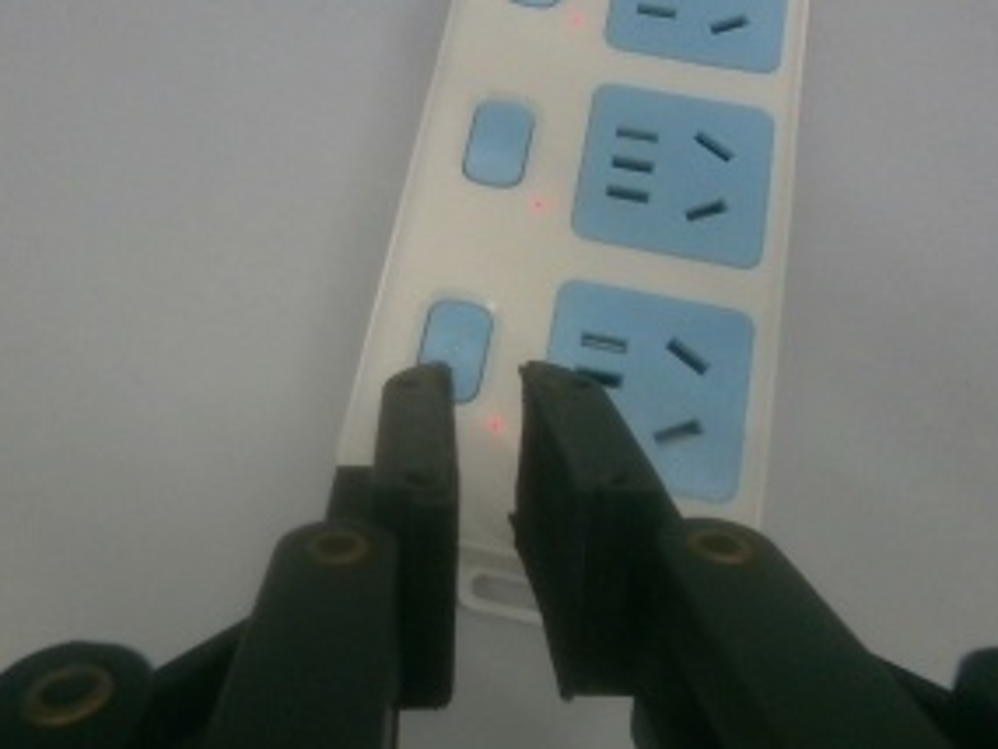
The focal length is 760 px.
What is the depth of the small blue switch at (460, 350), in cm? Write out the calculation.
Actual size ≈ 1.2 cm
Edges: (421, 343), (486, 356)
Size in pixels = √((486 - 421)² + (356 - 343)²) = 66 px
Distance from the camera = focal length · actual size / size in pixels = 760 · 1.2 / 66 = 13.8 cm
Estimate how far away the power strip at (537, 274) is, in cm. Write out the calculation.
Actual size ≈ 7.0 cm
Edges: (390, 260), (780, 298)
Size in pixels = √((780 - 390)² + (298 - 260)²) = 392 px
Distance from the camera = focal length · actual size / size in pixels = 760 · 7.0 / 392 = 13.6 cm
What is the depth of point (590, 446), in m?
0.081
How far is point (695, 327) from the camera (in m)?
0.133
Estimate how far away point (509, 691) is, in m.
0.146
